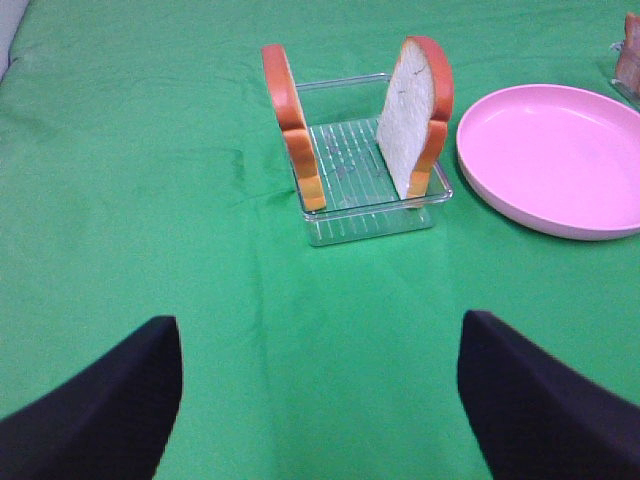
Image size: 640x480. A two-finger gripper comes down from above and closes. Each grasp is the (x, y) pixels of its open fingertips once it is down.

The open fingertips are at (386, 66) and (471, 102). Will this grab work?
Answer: Yes

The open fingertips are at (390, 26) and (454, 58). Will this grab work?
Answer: No

